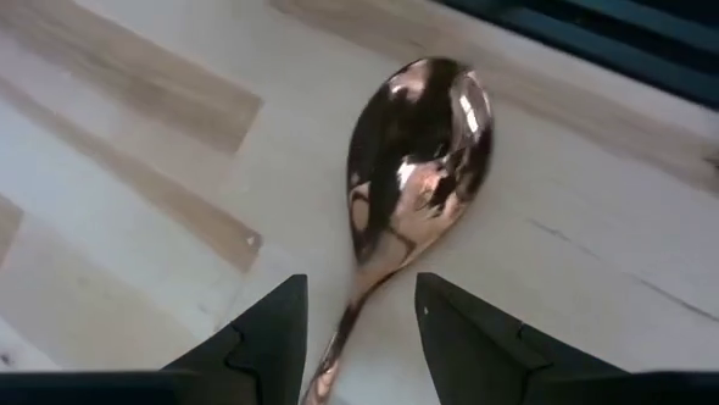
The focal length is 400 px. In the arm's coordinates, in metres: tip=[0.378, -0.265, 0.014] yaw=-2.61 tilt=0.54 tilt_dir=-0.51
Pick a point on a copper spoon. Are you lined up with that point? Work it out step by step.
Copper spoon: pixel (419, 154)
Going straight down, the gripper lands at: (382, 288)
Offset right in the picture ≈ 0.015 m
Offset up in the picture ≈ 0.039 m
Picture right, in the arm's axes = (cos(yaw), sin(yaw)) = (cos(-2.61), sin(-2.61)) = (-0.862, -0.507)
Picture up, in the arm's axes = (-sin(yaw), cos(yaw)) = (0.507, -0.862)
Move = offset right * picture right + offset up * picture up = 0.015 * (-0.862, -0.507) + 0.039 * (0.507, -0.862) = (0.007, -0.041) m
New position = tip + move = (0.378, -0.265) + (0.007, -0.041) = (0.385, -0.306) m
Length of the move = sqrt(0.007^2 + (-0.041)^2) = 0.042 m
Lined up (within 0.02 m)? 0.042 >= 0.02, so no
